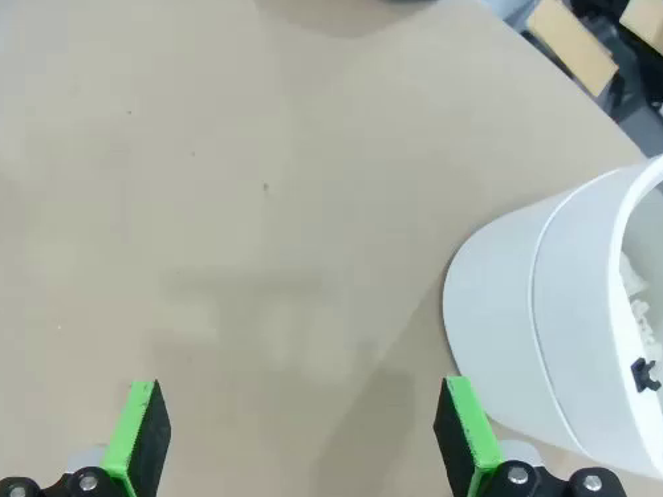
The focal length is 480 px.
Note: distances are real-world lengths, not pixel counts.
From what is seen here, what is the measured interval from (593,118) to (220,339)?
29.2cm

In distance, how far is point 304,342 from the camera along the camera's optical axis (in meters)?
0.25

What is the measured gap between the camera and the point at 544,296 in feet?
0.57

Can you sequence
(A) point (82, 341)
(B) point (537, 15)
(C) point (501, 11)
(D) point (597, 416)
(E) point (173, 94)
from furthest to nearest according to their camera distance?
1. (C) point (501, 11)
2. (B) point (537, 15)
3. (E) point (173, 94)
4. (A) point (82, 341)
5. (D) point (597, 416)

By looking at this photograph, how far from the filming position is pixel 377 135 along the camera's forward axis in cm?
27.0

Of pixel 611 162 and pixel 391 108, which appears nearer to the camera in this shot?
pixel 391 108

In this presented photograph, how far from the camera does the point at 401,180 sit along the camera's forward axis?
269 mm

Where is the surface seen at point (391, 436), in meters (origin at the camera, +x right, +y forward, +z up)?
(0.033, 0.248, -0.102)

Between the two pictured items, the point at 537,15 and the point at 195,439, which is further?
the point at 537,15

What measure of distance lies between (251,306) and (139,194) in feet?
0.28

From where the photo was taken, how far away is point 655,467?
133 millimetres

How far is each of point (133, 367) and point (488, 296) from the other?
0.18 m

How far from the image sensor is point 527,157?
28.9cm

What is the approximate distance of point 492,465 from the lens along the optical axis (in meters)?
0.09

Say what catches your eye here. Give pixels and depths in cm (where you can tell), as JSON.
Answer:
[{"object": "wrinkled white wad", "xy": [637, 296]}, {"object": "white bin", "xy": [516, 304], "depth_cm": 19.1}, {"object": "table", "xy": [251, 186], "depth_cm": 25.2}]

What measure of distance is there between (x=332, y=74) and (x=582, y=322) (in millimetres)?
195

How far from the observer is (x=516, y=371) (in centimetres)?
19.8

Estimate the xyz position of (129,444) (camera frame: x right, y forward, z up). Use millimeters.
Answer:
(-47, 97, -44)
